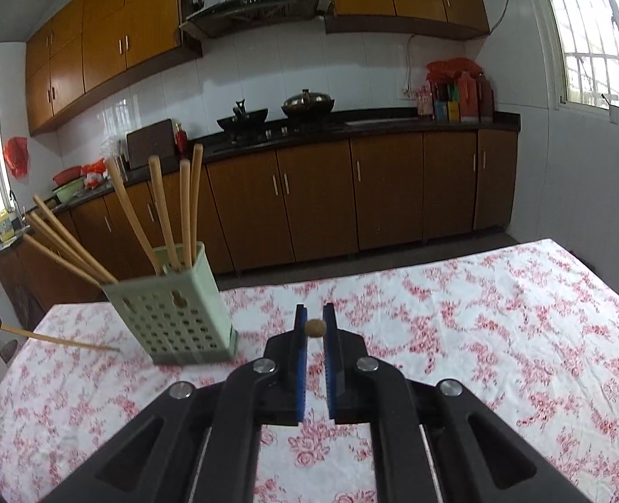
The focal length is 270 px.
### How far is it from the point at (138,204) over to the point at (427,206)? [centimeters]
171.3 cm

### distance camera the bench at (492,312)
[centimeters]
31.3 cm

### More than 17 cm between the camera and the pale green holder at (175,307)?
Yes

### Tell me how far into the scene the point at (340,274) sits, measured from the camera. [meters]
1.535 m

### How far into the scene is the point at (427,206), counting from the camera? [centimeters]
147.6 cm

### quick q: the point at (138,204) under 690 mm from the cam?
No

